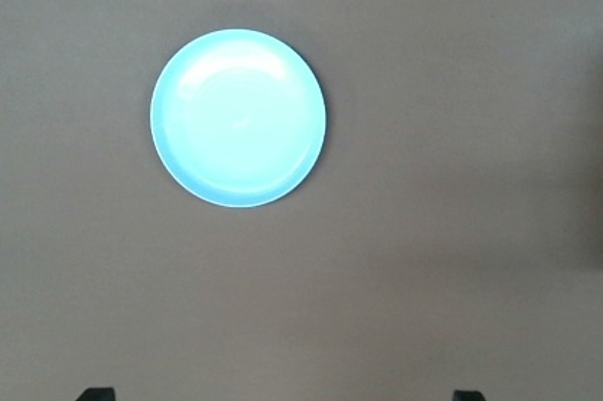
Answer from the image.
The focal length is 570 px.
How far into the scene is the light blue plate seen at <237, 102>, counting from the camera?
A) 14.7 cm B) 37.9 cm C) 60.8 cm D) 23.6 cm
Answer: C) 60.8 cm
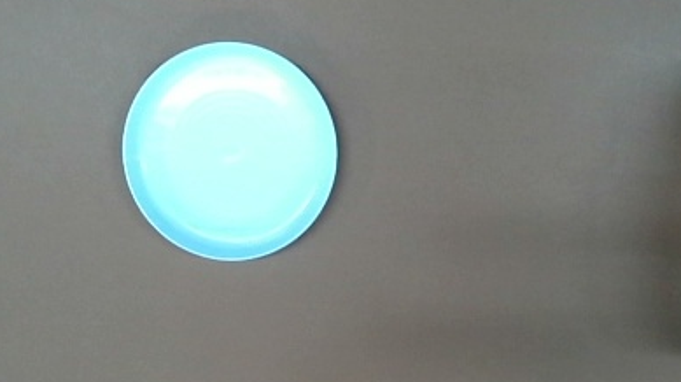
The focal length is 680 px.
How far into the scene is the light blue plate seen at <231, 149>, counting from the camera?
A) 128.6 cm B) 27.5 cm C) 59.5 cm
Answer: C) 59.5 cm
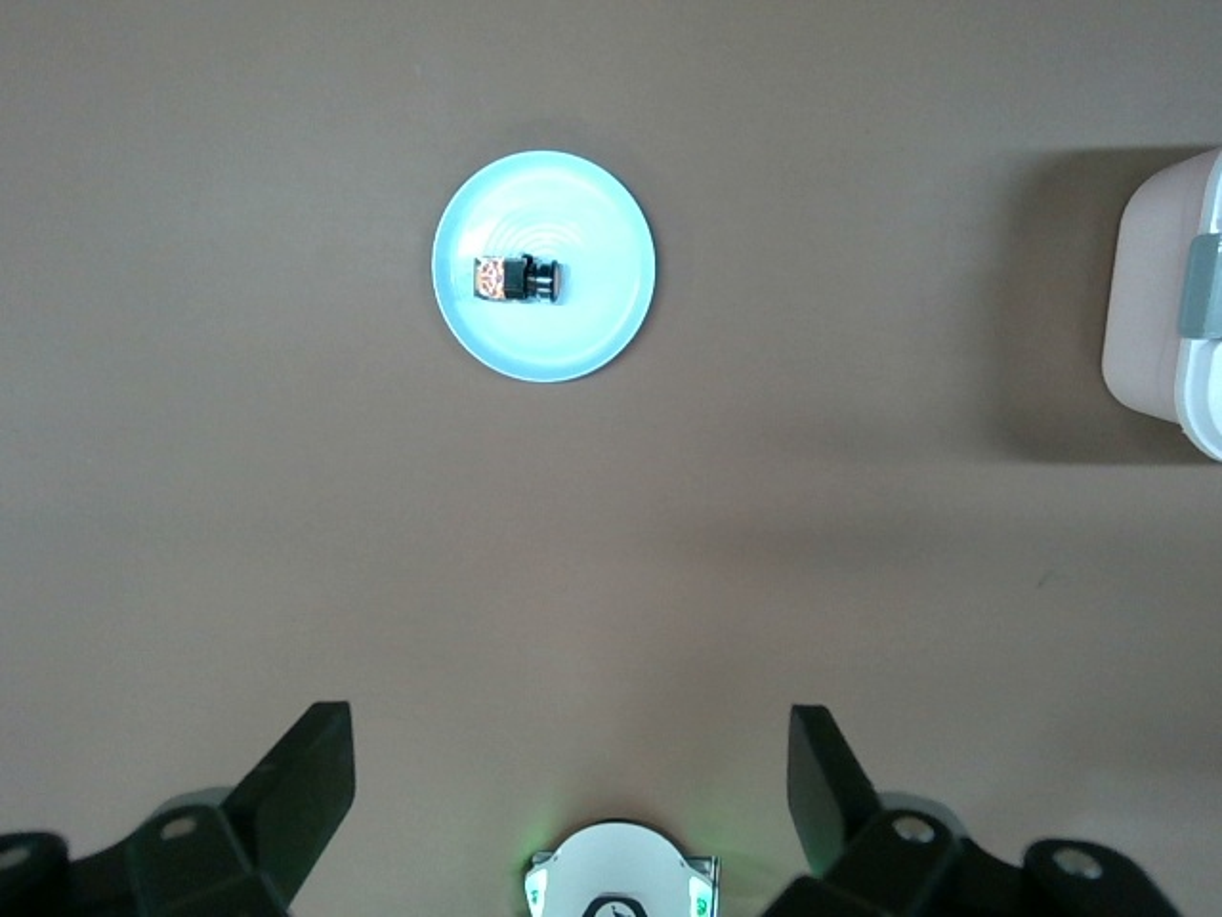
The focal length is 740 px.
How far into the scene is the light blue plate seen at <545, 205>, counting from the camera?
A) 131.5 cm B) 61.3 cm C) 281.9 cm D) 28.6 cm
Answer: B) 61.3 cm
